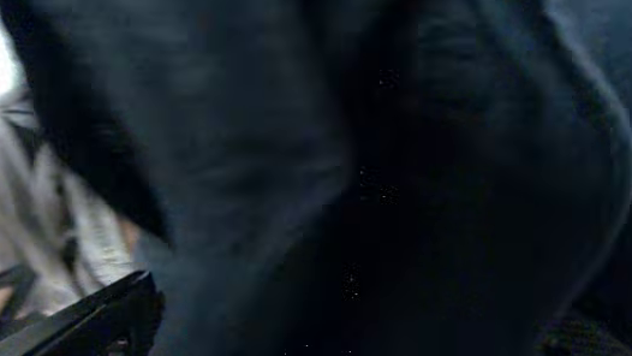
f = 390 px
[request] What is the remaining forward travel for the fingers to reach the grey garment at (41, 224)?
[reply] 188 mm or so.
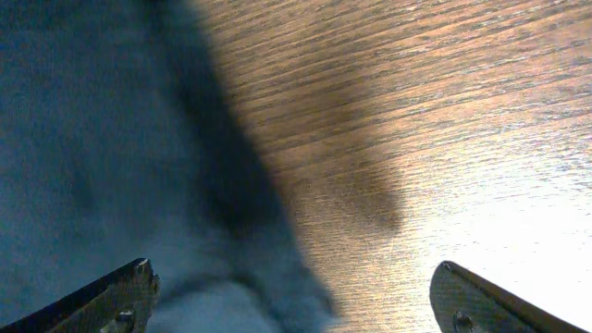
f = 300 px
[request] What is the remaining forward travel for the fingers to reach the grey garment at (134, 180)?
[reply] 50 mm or so.
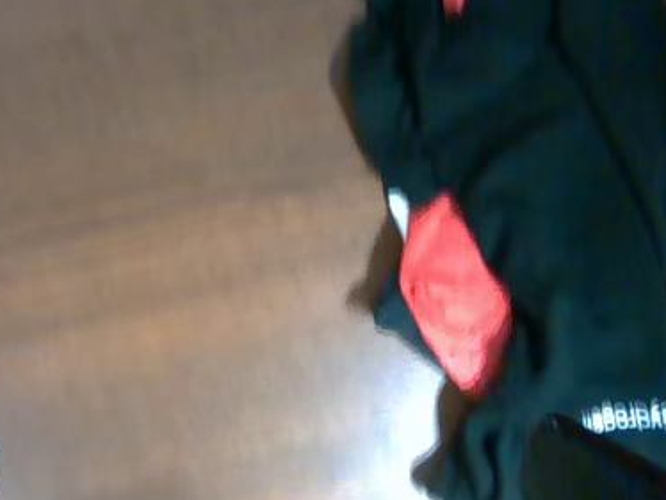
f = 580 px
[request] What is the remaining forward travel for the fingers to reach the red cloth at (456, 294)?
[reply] 294 mm or so.
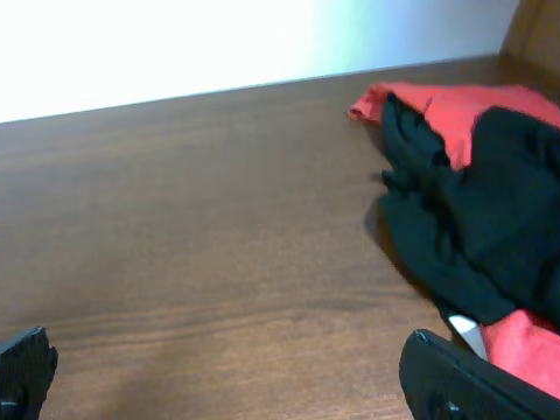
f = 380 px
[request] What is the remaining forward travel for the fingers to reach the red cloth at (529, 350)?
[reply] 99 mm or so.
